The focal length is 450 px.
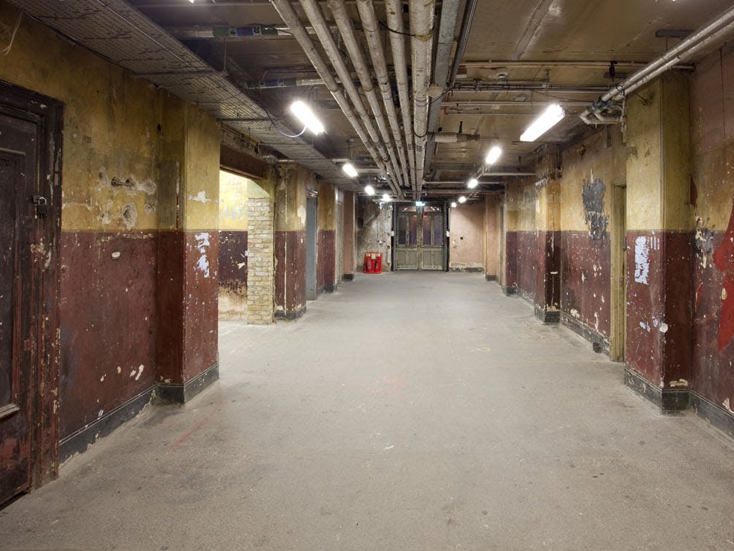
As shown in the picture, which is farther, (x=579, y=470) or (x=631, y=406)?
(x=631, y=406)

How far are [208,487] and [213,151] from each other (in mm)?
3095

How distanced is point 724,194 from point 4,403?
15.6ft

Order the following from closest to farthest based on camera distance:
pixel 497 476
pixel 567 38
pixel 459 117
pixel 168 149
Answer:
pixel 497 476 < pixel 567 38 < pixel 168 149 < pixel 459 117

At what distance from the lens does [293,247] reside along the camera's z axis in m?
7.87

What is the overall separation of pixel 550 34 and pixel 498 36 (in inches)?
14.6

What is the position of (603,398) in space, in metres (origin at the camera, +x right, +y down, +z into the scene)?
(2.15, 1.11, 3.83)

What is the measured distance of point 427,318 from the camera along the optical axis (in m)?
7.74

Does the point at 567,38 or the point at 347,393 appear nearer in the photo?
the point at 567,38

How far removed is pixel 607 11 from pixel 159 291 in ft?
13.4

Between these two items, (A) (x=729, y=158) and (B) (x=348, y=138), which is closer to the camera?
(A) (x=729, y=158)

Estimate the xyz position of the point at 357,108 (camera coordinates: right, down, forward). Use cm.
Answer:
(-6, -149, 404)

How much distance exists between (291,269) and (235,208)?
1314 mm

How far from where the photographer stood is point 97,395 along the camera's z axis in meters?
3.42

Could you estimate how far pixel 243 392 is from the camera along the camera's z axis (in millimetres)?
4330

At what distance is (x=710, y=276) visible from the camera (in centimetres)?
320

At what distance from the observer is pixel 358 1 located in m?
2.24

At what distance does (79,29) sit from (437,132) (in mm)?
4075

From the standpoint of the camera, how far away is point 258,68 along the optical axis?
4138mm

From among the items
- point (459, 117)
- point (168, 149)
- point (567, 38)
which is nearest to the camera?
point (567, 38)

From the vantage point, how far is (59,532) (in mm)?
2385

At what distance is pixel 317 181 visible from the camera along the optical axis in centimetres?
988

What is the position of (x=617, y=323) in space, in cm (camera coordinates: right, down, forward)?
(292, 56, 489)
